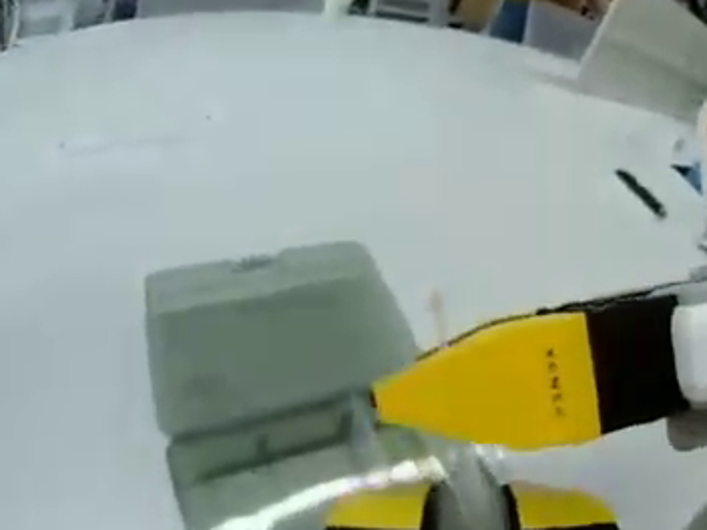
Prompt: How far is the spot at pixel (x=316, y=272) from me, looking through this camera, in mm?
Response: 310 millimetres.

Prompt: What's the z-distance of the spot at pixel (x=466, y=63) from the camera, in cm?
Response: 84.5 centimetres, roughly.

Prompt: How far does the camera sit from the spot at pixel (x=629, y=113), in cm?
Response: Close to 94.3 centimetres.

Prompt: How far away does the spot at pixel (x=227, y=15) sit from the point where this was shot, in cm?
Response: 85.6 centimetres or so.

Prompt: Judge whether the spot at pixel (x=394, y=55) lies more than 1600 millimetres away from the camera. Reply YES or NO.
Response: NO.

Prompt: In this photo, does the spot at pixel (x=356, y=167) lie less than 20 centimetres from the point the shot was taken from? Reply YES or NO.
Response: NO.

